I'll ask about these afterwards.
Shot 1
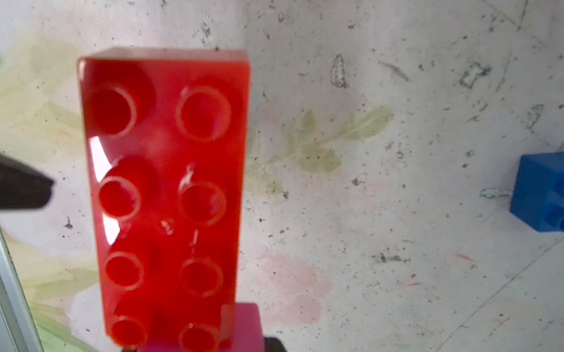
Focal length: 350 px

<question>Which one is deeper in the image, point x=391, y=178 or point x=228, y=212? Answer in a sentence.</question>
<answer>Of point x=228, y=212 and point x=391, y=178, the more distant from the viewpoint is point x=391, y=178.</answer>
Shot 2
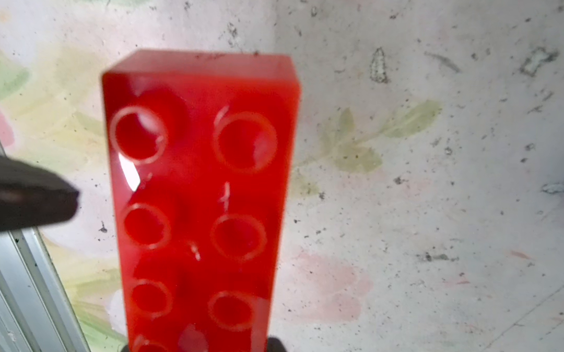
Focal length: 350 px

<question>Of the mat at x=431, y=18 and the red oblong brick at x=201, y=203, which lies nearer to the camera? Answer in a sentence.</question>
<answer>From the camera's viewpoint, the closer of the mat at x=431, y=18 and the red oblong brick at x=201, y=203 is the red oblong brick.</answer>
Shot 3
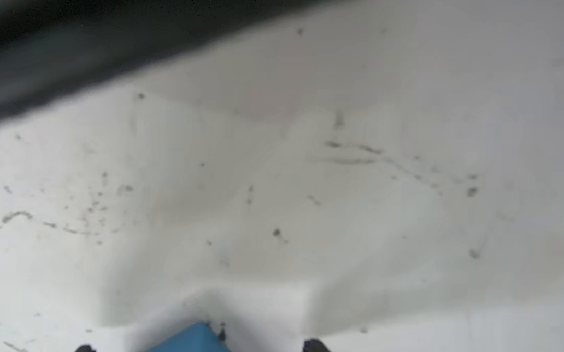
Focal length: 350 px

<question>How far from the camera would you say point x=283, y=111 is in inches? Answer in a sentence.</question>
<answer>The distance from the camera to point x=283, y=111 comes out to 3.2 inches.</answer>
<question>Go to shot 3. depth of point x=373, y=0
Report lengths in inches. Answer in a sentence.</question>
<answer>Point x=373, y=0 appears at a camera distance of 2.9 inches.</answer>
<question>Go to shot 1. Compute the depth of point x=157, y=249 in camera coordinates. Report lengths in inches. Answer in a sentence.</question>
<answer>The camera sees point x=157, y=249 at a depth of 2.7 inches.</answer>
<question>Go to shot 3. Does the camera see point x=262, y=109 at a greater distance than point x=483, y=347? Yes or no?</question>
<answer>no</answer>
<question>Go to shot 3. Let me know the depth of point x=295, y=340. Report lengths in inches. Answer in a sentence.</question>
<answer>Point x=295, y=340 is at a depth of 4.3 inches.</answer>
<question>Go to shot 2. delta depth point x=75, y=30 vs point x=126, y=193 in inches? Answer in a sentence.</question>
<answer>The range offset of point x=75, y=30 beyond point x=126, y=193 is 3.4 inches.</answer>
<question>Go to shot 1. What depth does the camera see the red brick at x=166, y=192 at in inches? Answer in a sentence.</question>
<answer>The red brick at x=166, y=192 is at a depth of 2.6 inches.</answer>
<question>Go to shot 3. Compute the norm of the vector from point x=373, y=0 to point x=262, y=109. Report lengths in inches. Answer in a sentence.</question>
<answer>The vector from point x=373, y=0 to point x=262, y=109 has a length of 1.1 inches.</answer>
